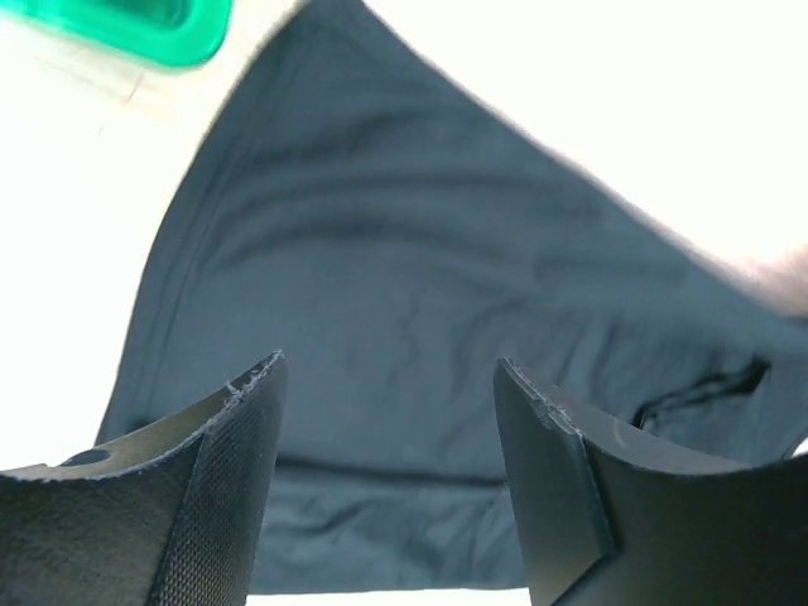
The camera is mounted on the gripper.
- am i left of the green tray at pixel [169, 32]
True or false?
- False
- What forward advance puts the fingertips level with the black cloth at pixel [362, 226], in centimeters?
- Still 11.6 centimeters.
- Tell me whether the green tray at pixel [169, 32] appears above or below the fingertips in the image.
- The green tray at pixel [169, 32] appears above the fingertips in the image.
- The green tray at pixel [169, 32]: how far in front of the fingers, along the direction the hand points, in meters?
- About 0.081 meters along the axis.
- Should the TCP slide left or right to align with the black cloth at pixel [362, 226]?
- Going by the photo, left.
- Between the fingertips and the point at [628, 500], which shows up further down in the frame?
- The point at [628, 500] is further down in the frame.
